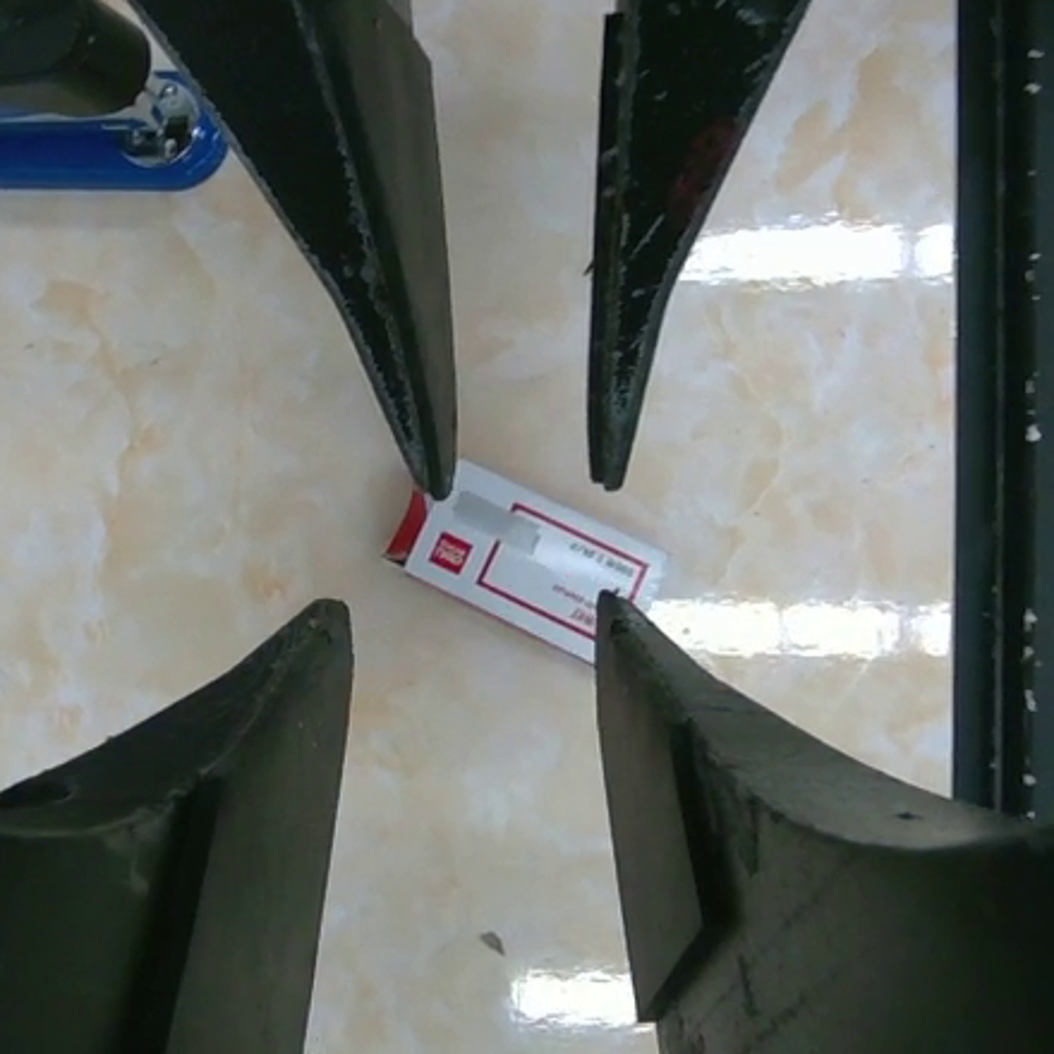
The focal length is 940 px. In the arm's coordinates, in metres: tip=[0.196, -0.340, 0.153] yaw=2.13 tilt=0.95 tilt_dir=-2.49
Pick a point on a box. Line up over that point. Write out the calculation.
Box: at (494, 547)
Going straight down, the gripper lands at: (531, 596)
Offset right in the image ~ -0.011 m
Offset up in the image ~ 0.015 m
Image right, in the arm's axes = (cos(yaw), sin(yaw)) = (cos(2.13), sin(2.13)) = (-0.531, 0.848)
Image up, in the arm's axes = (-sin(yaw), cos(yaw)) = (-0.848, -0.531)
Move = offset right * image right + offset up * image up = -0.011 * (-0.531, 0.848) + 0.015 * (-0.848, -0.531) = (-0.007, -0.017) m
Goal = tip + move = (0.196, -0.340) + (-0.007, -0.017) = (0.189, -0.357) m
Length of the move = sqrt((-0.007)**2 + (-0.017)**2) = 0.018 m
Lined up before moving (within 0.02 m)? 0.018 < 0.02, so yes
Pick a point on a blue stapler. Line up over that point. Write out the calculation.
Blue stapler: at (5, 87)
Going straight down, the gripper lands at: (531, 596)
Offset right in the image ~ -0.132 m
Offset up in the image ~ 0.134 m
Image right, in the arm's axes = (cos(yaw), sin(yaw)) = (cos(2.13), sin(2.13)) = (-0.531, 0.848)
Image up, in the arm's axes = (-sin(yaw), cos(yaw)) = (-0.848, -0.531)
Move = offset right * image right + offset up * image up = -0.132 * (-0.531, 0.848) + 0.134 * (-0.848, -0.531) = (-0.044, -0.183) m
Goal = tip + move = (0.196, -0.340) + (-0.044, -0.183) = (0.152, -0.523) m
Length of the move = sqrt((-0.044)**2 + (-0.183)**2) = 0.188 m
Lined up before moving (within 0.02 m)? 0.188 >= 0.02, so no
